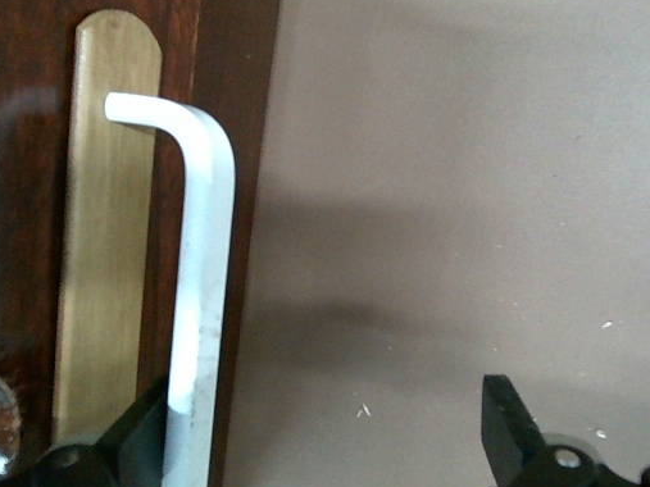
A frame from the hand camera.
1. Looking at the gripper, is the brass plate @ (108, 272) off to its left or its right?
Left.
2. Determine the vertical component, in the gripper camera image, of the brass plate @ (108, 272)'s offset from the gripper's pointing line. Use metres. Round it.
0.04 meters up.
